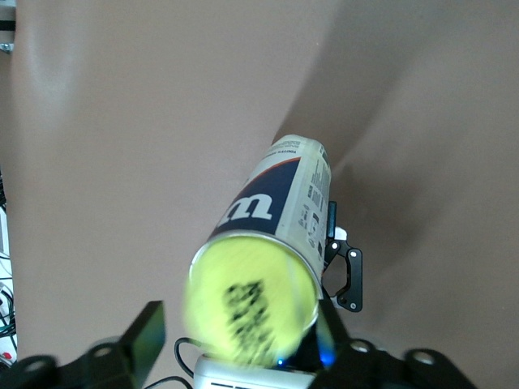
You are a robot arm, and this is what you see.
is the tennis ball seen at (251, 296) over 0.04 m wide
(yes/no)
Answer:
yes
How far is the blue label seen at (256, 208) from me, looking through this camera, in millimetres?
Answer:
about 158 mm
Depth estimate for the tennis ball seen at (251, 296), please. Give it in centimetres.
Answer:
about 13.2 cm
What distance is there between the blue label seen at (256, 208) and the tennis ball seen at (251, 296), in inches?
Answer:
about 1.7 in
